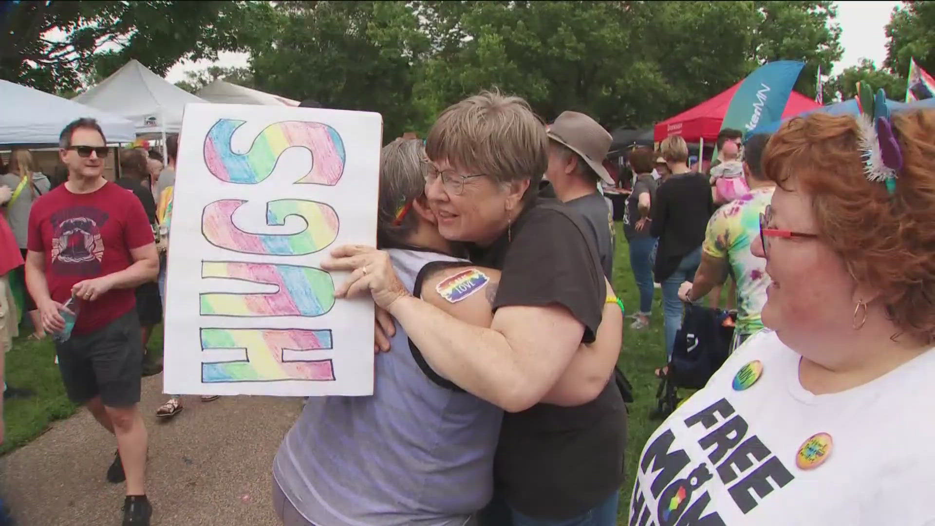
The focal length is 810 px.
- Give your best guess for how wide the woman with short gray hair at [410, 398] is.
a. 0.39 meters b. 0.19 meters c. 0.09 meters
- a.
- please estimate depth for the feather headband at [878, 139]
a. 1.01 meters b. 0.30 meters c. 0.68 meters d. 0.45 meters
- a.
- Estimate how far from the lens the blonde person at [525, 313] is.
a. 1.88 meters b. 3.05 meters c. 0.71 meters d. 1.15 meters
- d.
